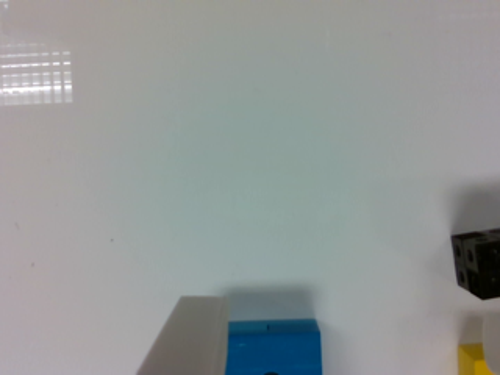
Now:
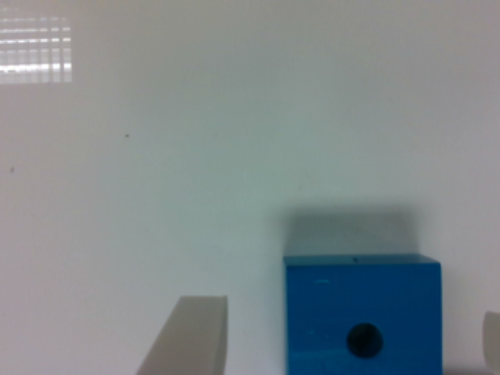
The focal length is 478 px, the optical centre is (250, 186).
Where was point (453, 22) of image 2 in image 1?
[344, 150]
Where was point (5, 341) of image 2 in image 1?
out of view
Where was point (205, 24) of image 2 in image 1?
[173, 155]
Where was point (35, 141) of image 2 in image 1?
[57, 238]
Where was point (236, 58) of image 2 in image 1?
[195, 178]
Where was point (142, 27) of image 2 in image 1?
[129, 158]
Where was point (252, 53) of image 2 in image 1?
[206, 174]
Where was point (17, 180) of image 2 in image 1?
[45, 266]
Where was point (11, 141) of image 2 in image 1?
[41, 239]
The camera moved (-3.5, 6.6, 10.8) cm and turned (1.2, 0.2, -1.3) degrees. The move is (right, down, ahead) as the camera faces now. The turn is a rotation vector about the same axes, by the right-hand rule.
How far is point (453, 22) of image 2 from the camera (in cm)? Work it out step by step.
Match in image 1: (344, 150)
Lens distortion: small
Without the rotation = (344, 150) rotated by (-1.2, -0.2, 1.3) degrees = (343, 162)
Shift in y = 162 - 22 = 140 px
Pixels from centre = 162 - 186 = -24 px
Depth = (focal length × move down - pixels from centre × move ahead) / shift = (478 × 6.6 - (-24) × 10.8) / 140 = (3154.8 - (-259.2)) / 140 = 3414 / 140 = 24.4 cm
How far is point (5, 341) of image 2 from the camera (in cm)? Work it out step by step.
Match in image 1: out of view, so can't triangulate
Depth ≈ 25.1 cm
